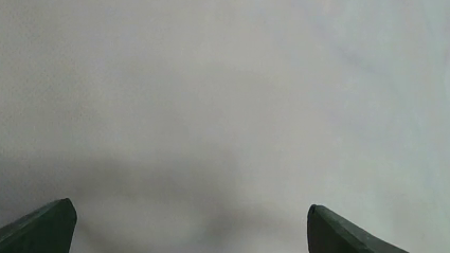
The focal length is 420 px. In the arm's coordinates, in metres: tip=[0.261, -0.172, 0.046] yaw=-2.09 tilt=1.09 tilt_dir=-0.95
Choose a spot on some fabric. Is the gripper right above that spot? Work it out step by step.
Fabric: at (200, 72)
Where the gripper would land: (139, 206)
Offset right in the image ≈ 0.030 m
Offset up in the image ≈ 0.063 m
Image right, in the arm's axes = (cos(yaw), sin(yaw)) = (cos(-2.09), sin(-2.09)) = (-0.496, -0.868)
Image up, in the arm's axes = (-sin(yaw), cos(yaw)) = (0.868, -0.496)
Move = offset right * image right + offset up * image up = 0.030 * (-0.496, -0.868) + 0.063 * (0.868, -0.496) = (0.040, -0.057) m
Target = tip + move = (0.261, -0.172) + (0.040, -0.057) = (0.301, -0.229) m
Distance to move = sqrt(0.040^2 + (-0.057)^2) = 0.070 m
Lined up (within 0.02 m)? 0.070 >= 0.02, so no
